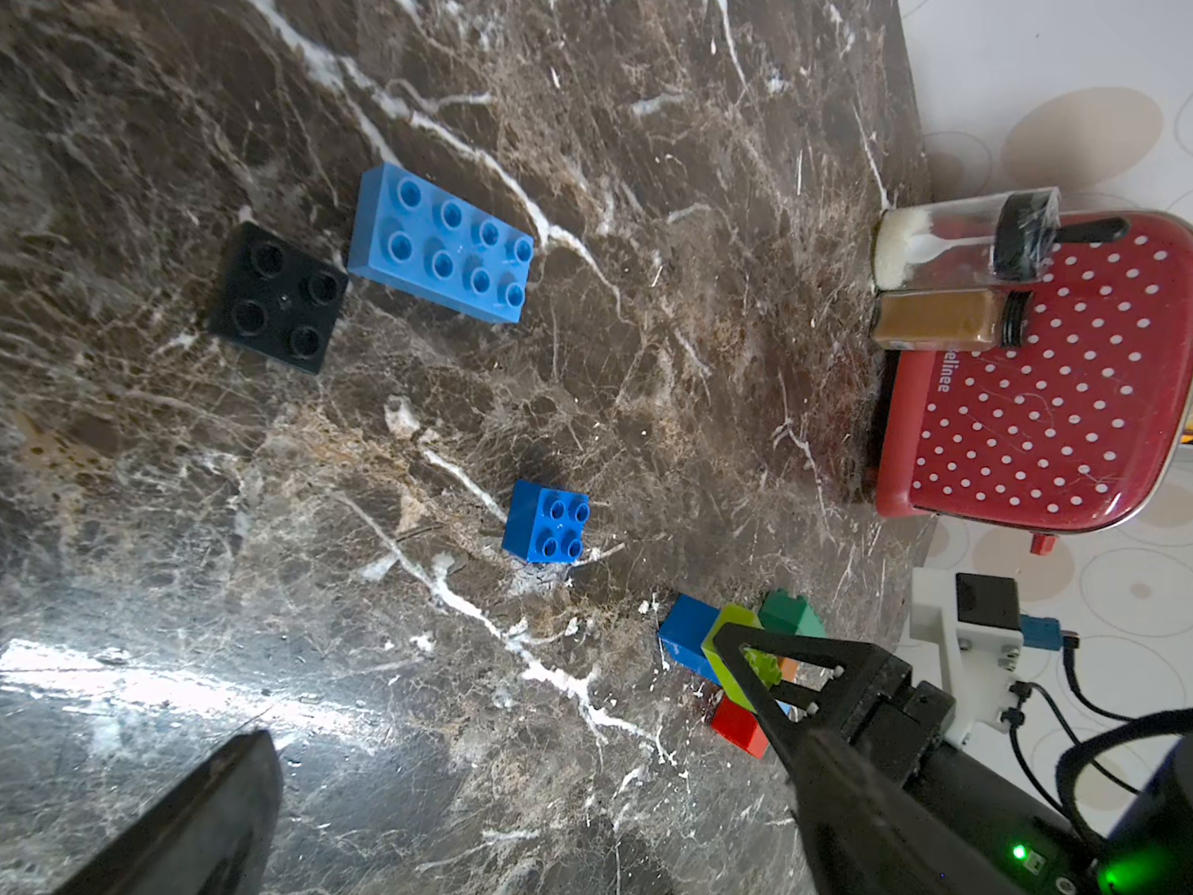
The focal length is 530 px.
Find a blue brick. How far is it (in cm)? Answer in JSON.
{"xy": [435, 248], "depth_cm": 18.3}
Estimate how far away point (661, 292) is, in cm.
29.5
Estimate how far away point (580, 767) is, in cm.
32.0
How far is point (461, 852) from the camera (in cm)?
26.8
